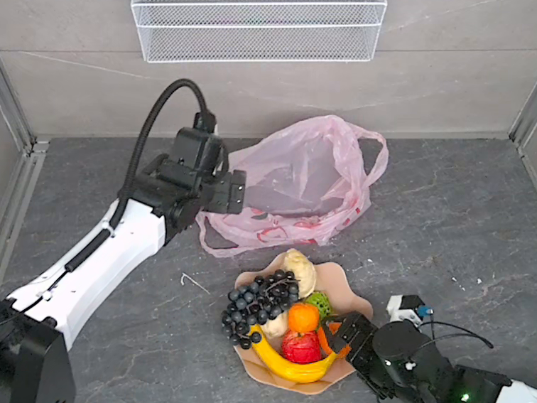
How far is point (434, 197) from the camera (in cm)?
112.3
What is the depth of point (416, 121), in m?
1.255
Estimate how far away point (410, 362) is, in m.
0.612
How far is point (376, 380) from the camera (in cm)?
72.5
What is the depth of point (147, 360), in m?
0.896
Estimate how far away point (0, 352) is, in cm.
48.4
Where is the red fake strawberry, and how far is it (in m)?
(300, 346), 0.832 m
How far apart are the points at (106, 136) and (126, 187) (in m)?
0.698
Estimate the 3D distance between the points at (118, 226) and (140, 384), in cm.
42.7
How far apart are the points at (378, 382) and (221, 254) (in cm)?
40.0
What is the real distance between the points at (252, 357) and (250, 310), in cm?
7.6
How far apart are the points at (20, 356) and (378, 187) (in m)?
0.860
